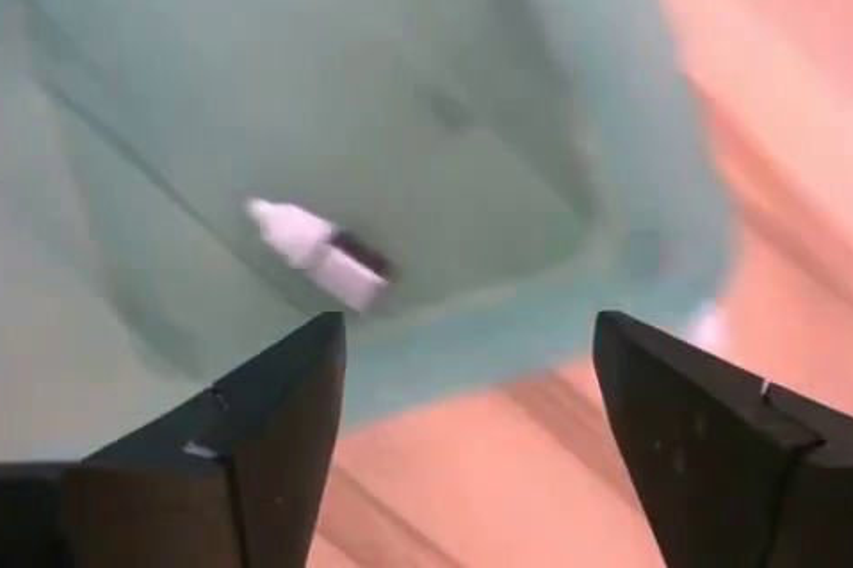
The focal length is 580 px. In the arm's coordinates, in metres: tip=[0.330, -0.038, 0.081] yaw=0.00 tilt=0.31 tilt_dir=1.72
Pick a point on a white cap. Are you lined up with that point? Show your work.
White cap: at (316, 255)
Where the gripper would land: (472, 288)
Offset right in the image ≈ -0.054 m
Offset up in the image ≈ 0.011 m
Image right, in the arm's axes = (cos(yaw), sin(yaw)) = (cos(0.00), sin(0.00)) = (1.000, 0.000)
Image up, in the arm's axes = (-sin(yaw), cos(yaw)) = (0.000, 1.000)
Move = offset right × image right + offset up × image up = -0.054 × (1.000, 0.000) + 0.011 × (0.000, 1.000) = (-0.054, 0.011) m
Target = tip + move = (0.330, -0.038) + (-0.054, 0.011) = (0.276, -0.027) m
Distance to move = √((-0.054)² + 0.011²) = 0.055 m
Lined up (within 0.02 m)? 0.055 ≥ 0.02, so no
